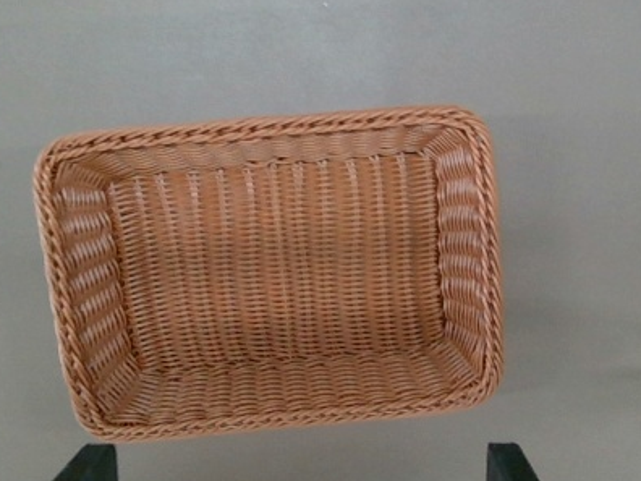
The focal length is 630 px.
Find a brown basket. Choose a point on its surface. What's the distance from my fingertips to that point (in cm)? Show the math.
Where the fingertips would meet: pixel (304, 458), depth ≈ 16.4 cm
Brown basket: pixel (266, 133), depth ≈ 46.3 cm
Forward = object depth - fingertip depth = 46.3 - 16.4 = 29.9 cm
Right of the fingertips ≈ -4.7 cm
Down from the fingertips ≈ -12.6 cm
Total distance = sqrt(forward^2 + right^2 + down^2) = sqrt(29.9^2 + (-4.7)^2 + (-12.6)^2) = 32.8 cm
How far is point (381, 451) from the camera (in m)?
0.571
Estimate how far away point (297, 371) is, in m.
0.536
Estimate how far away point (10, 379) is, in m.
0.539
